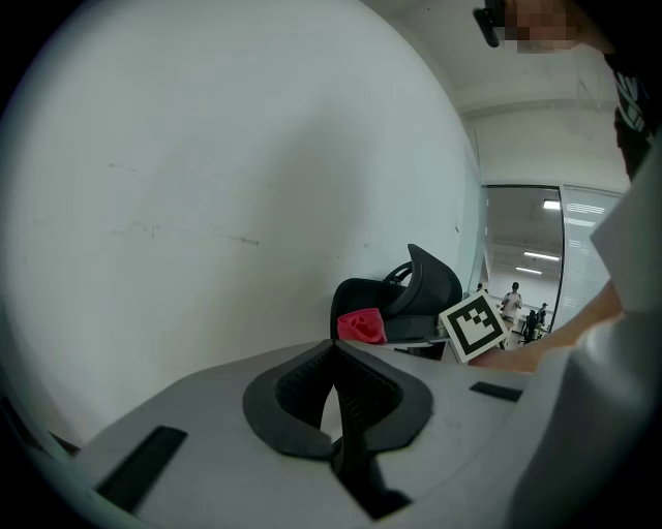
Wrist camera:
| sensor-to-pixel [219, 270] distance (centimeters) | 22.0 |
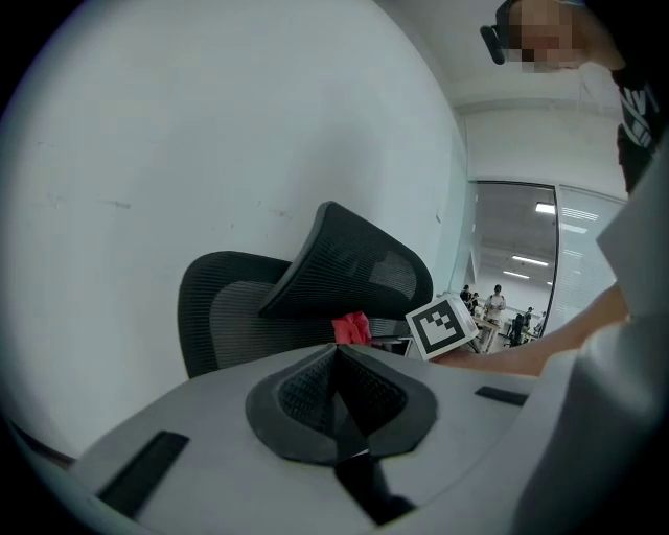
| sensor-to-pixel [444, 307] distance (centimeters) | 17.1 |
